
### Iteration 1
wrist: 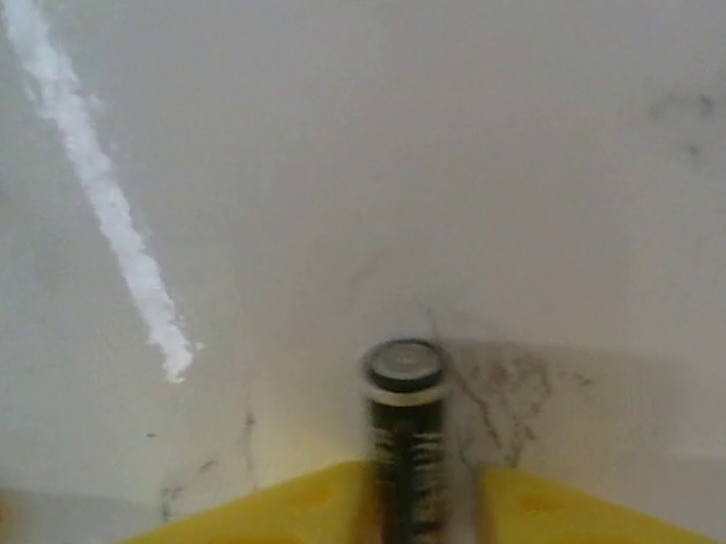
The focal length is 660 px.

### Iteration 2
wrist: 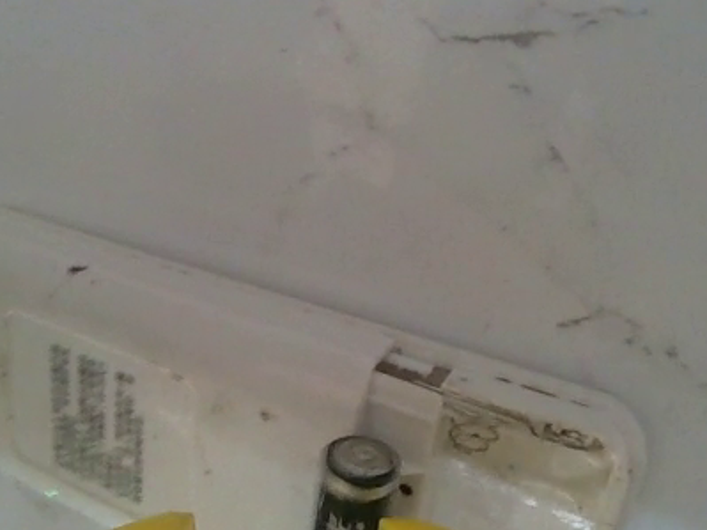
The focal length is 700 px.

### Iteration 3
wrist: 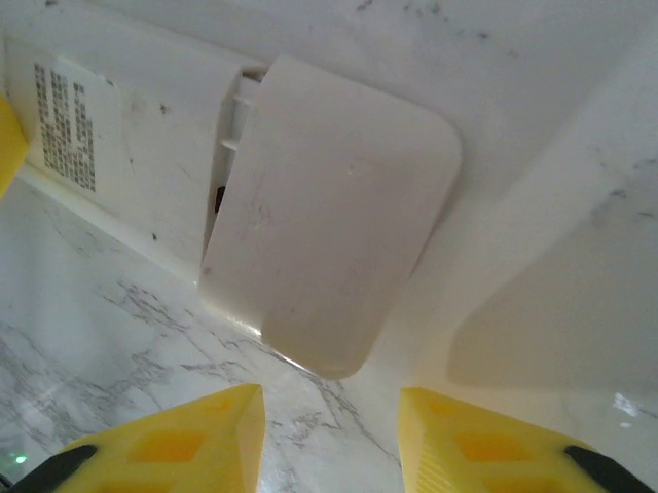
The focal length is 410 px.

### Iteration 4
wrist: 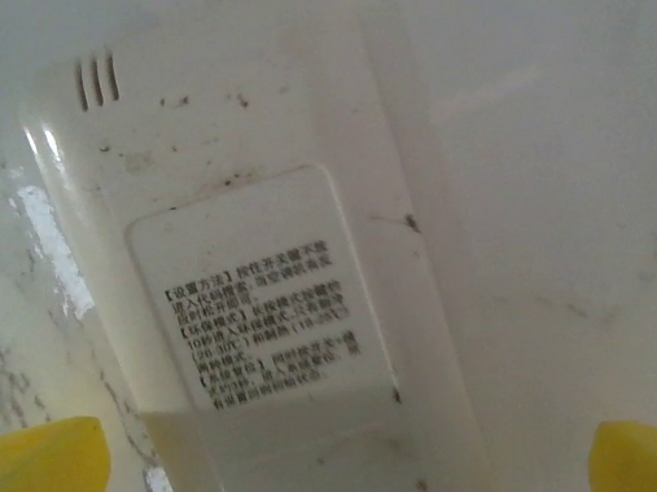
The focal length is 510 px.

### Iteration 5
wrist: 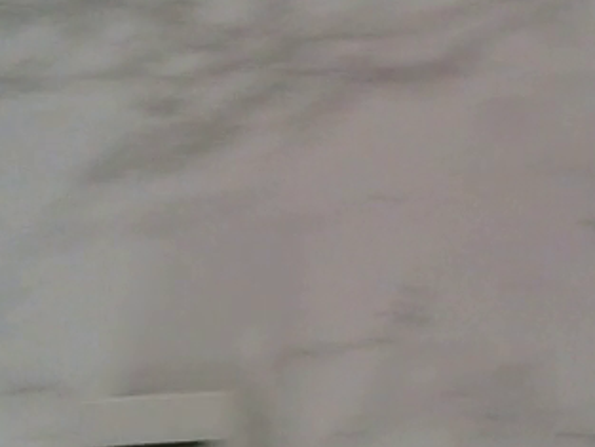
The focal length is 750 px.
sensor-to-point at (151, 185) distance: 0.29 m.
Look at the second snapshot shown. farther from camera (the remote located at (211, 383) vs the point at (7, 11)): The point at (7, 11).
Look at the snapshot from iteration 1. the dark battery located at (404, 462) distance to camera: 0.08 m.
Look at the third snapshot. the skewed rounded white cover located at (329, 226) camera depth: 0.08 m.
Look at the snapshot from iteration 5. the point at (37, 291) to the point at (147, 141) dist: 0.07 m.
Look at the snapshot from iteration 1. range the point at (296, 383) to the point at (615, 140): 0.05 m.
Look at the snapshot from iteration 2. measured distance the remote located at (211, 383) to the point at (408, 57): 0.06 m.
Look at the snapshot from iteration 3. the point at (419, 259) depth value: 0.08 m.
